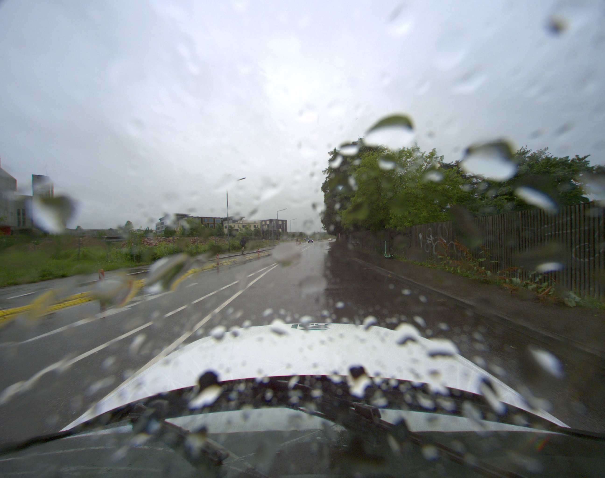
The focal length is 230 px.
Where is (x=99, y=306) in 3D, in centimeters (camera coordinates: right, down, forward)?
(-594, 195, 649)

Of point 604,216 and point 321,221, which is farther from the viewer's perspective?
point 321,221

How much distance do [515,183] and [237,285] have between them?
202 feet

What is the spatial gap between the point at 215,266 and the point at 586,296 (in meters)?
14.0

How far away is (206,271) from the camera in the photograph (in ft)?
44.1

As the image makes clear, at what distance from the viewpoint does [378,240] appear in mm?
18856

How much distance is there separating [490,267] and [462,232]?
1732 mm

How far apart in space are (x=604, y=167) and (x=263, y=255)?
7119 centimetres

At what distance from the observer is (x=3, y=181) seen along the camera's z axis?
6556cm

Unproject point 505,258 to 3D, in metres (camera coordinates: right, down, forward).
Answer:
(5.93, 0.61, 6.74)

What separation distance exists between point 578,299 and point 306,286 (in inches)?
238

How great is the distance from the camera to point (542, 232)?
5.70 m

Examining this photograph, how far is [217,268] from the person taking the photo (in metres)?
13.7

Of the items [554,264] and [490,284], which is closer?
[554,264]

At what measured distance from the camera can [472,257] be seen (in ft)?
25.8

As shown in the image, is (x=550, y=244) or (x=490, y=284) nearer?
(x=550, y=244)

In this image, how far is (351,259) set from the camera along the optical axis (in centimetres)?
1663

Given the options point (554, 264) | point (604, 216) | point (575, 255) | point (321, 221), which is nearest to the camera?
point (604, 216)

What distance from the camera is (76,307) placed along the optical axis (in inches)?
240

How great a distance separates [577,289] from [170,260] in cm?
2026

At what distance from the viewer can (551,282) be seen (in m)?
5.25

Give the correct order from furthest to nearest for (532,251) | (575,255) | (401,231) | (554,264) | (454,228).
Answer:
1. (401,231)
2. (454,228)
3. (532,251)
4. (554,264)
5. (575,255)

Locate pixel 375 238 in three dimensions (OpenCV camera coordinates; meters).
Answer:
(6.01, 0.04, 19.79)
